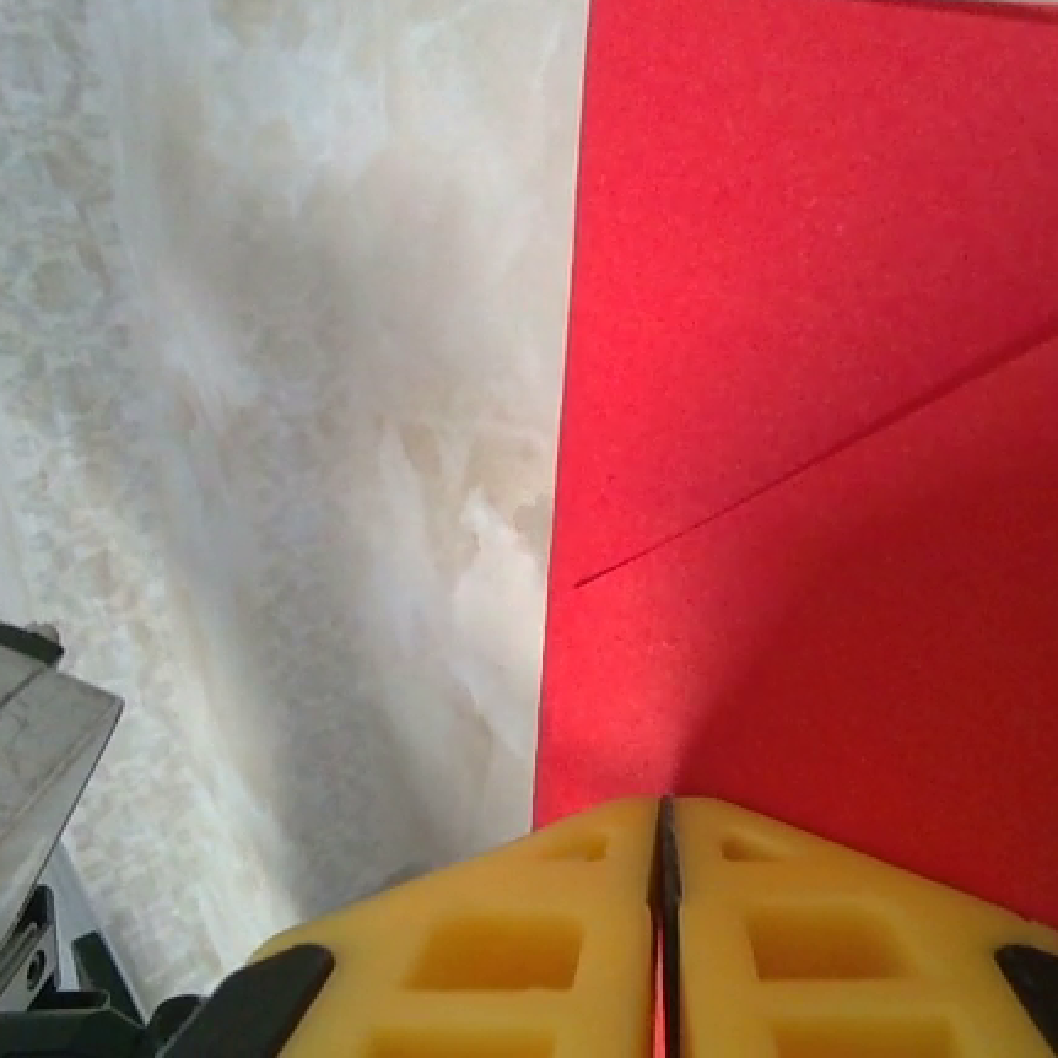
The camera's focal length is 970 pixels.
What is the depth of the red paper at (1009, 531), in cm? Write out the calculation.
Real span ~ 6.0 cm
Opposite edges: (988, 893), (1041, 9)
Span in the image = sqrt((1041 - 988)**2 + (893 - 9)**2) = 886 px
Depth = focal length * real span / span in the image = 970 * 6.0 / 886 = 6.6 cm
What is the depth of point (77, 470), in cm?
28.5
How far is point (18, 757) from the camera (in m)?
0.10
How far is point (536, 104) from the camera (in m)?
0.10
